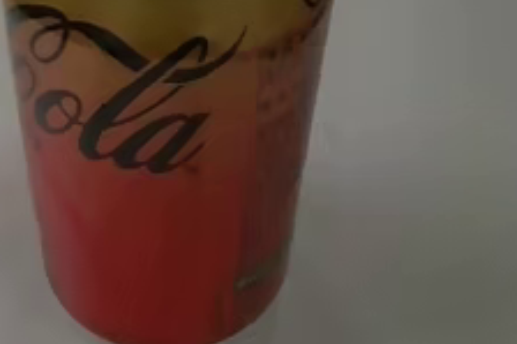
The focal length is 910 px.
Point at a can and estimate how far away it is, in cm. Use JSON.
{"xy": [167, 15], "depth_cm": 15.4}
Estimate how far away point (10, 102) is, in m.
0.300
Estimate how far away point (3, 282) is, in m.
0.250
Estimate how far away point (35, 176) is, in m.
0.206
